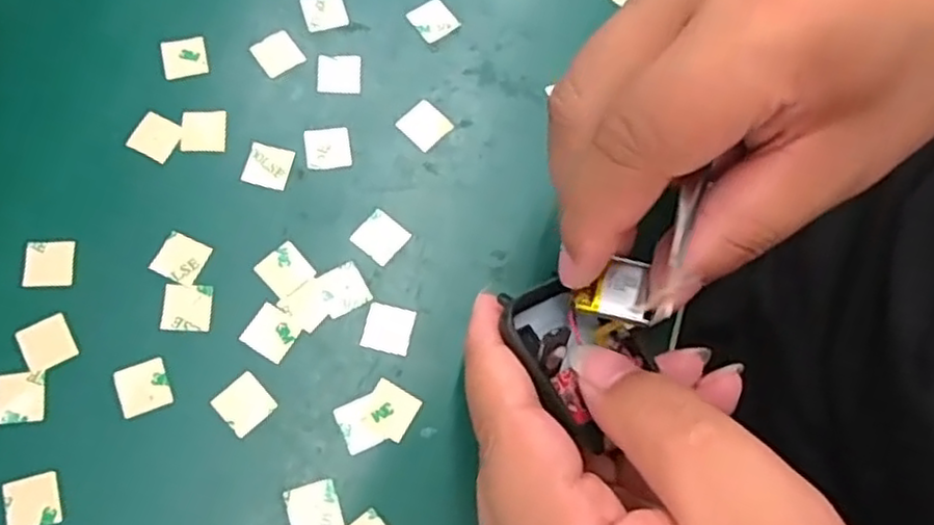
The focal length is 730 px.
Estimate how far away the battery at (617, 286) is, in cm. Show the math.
Endpoints: (573, 295), (646, 294)
Real span ≈ 2.1 cm
Span in the image = √((646 - 573)² + (295 - 294)²) = 73 px
Depth = focal length · real span / span in the image = 730 · 2.1 / 73 = 21.0 cm
